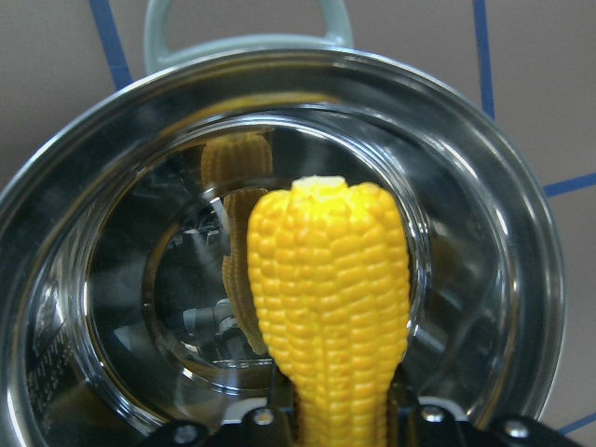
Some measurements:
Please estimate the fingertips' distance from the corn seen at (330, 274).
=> 6.0 cm.
